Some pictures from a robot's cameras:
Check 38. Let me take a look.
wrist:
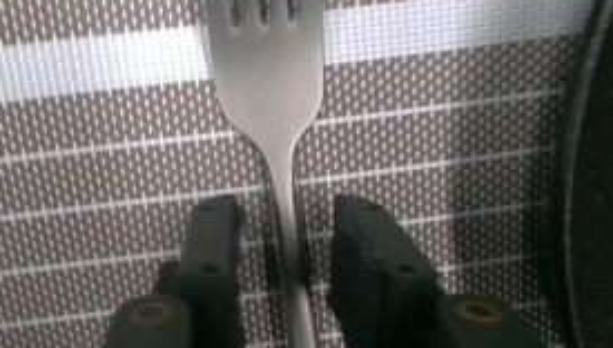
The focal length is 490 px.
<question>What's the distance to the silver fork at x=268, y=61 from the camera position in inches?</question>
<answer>4.1</answer>
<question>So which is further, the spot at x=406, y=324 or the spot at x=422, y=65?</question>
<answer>spot at x=422, y=65</answer>
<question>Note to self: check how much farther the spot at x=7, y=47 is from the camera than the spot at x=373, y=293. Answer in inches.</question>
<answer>0.9</answer>
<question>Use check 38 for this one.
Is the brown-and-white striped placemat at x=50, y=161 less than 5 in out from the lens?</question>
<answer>Yes</answer>
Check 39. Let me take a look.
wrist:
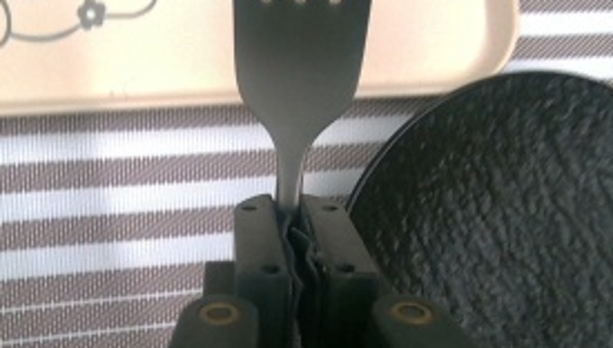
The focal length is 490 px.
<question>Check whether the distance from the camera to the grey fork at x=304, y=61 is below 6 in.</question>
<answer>Yes</answer>
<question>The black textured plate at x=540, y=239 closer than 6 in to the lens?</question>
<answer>No</answer>
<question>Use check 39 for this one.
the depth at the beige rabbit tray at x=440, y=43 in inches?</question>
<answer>9.2</answer>
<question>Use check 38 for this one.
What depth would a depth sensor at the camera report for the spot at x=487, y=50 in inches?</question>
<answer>4.5</answer>
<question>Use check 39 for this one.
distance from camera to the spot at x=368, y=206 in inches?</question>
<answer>7.9</answer>
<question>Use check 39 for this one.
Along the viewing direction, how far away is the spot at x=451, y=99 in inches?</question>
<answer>8.4</answer>
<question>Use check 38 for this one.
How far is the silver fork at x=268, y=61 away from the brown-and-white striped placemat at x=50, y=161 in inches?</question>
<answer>2.1</answer>
